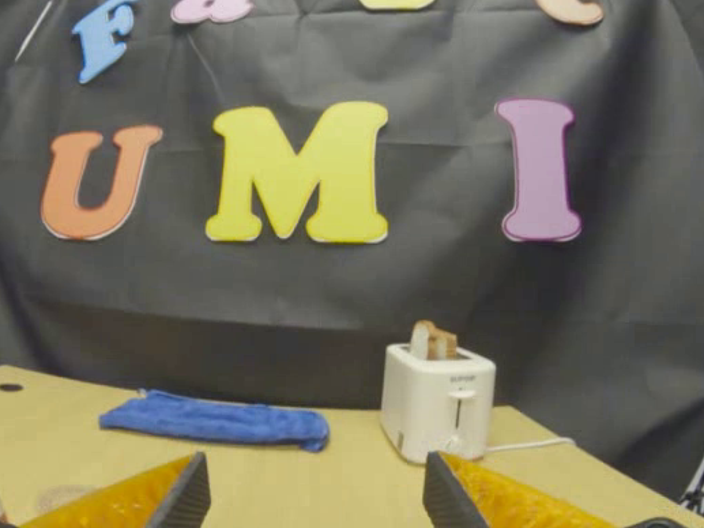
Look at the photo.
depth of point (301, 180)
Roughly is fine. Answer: Roughly 82 cm.
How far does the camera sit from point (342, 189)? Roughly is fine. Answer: It's roughly 81 cm from the lens.
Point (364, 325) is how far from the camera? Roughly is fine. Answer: Approximately 77 cm.
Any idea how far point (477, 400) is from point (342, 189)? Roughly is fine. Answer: My estimate is 49 cm.
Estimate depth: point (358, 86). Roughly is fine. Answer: Estimated at 84 cm.
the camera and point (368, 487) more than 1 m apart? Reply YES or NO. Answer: NO
